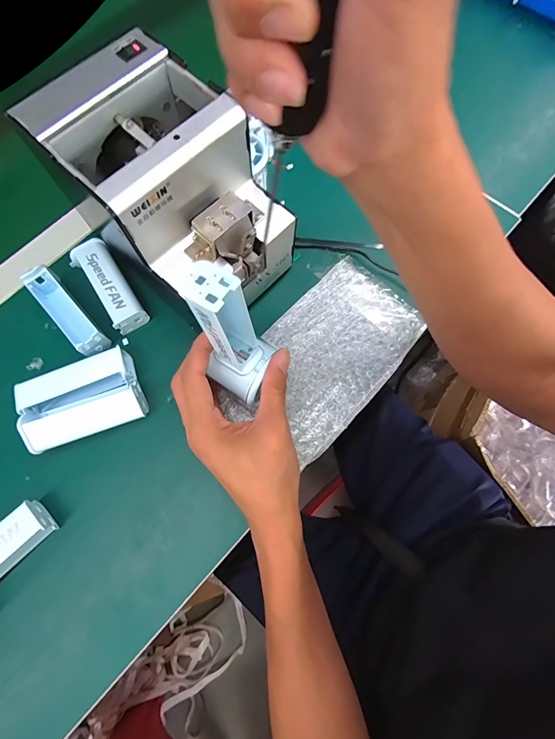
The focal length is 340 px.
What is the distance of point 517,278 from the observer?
216mm

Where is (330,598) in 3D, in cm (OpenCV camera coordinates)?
(7.2, 31.1, 46.6)

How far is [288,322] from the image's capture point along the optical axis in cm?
35.3

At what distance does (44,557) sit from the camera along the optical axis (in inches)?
11.51

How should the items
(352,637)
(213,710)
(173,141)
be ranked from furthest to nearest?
(213,710)
(352,637)
(173,141)

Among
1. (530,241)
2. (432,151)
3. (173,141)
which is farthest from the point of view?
(530,241)

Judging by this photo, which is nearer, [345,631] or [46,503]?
[46,503]

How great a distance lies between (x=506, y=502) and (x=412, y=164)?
488 millimetres

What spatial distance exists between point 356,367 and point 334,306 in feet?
0.228

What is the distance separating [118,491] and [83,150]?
0.940 feet

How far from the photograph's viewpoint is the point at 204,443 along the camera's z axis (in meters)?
0.252

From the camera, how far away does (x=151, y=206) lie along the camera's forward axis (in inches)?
9.54

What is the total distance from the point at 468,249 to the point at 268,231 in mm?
165

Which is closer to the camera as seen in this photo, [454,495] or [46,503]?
[46,503]

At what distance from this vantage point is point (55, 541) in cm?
29.7

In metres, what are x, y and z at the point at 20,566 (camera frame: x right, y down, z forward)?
(-0.218, 0.167, 0.287)

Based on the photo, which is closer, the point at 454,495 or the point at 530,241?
the point at 454,495

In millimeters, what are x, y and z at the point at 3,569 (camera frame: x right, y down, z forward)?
(-229, 167, 283)

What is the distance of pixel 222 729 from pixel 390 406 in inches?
36.51

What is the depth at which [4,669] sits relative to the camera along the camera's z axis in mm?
277

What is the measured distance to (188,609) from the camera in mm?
920

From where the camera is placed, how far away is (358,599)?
0.433 m

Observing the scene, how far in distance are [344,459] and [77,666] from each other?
409 mm
